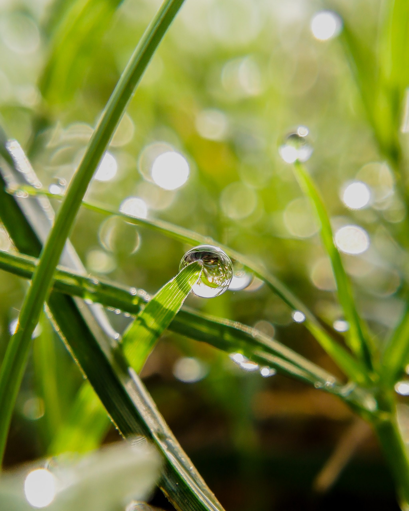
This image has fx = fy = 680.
Give the depth of the thin grass blade at pixel x=252, y=267 relative to the camera.
Answer: 1.5 inches.
